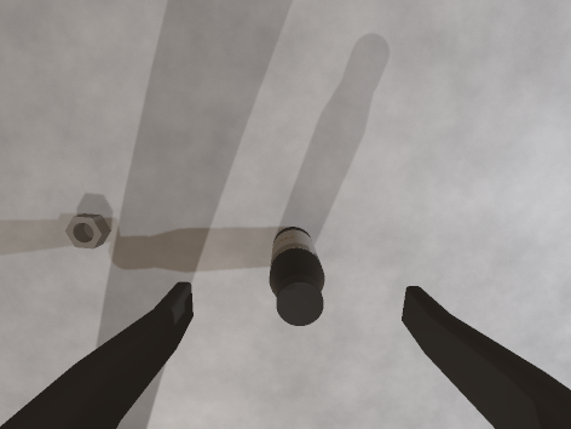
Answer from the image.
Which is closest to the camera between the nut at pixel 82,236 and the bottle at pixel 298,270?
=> Should be the bottle.
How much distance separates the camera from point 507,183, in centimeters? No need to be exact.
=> 31 centimeters from the camera.
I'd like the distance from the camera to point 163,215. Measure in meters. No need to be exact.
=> Point 163,215 sits about 0.31 meters away.
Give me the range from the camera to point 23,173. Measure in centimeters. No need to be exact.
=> 30 centimeters from the camera.
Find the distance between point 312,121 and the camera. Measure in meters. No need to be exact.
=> About 0.30 meters.
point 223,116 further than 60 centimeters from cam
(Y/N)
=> N
